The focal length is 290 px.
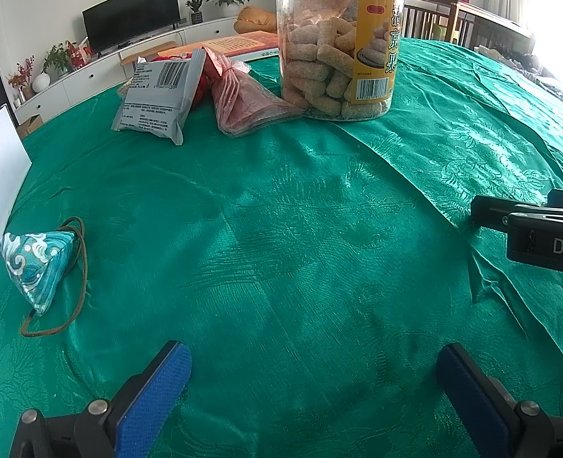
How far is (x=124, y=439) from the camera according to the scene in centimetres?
5.3

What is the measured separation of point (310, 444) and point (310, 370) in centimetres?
3.1

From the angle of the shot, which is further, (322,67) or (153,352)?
(322,67)

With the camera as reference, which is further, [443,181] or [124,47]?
[124,47]

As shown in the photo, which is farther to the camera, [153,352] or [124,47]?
[124,47]

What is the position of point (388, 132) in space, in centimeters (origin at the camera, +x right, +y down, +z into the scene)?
(8.8, -8.3, 22.2)

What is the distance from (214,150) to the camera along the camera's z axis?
220 mm

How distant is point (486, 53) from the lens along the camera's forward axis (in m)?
0.685

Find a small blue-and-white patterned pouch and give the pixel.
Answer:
(33, 268)

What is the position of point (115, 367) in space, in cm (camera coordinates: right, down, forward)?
(-8.1, 6.2, 10.9)

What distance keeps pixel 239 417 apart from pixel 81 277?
0.128m

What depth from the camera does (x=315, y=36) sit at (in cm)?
20.3

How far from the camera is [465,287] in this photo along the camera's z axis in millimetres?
121

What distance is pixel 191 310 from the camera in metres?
0.128

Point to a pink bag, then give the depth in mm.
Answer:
(248,103), 231 mm

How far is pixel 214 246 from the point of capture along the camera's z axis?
154mm

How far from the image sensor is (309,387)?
3.96 inches

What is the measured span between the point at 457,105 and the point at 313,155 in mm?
212

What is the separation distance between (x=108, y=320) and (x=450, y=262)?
18.3 centimetres

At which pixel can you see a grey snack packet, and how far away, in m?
(158,98), 0.234 m
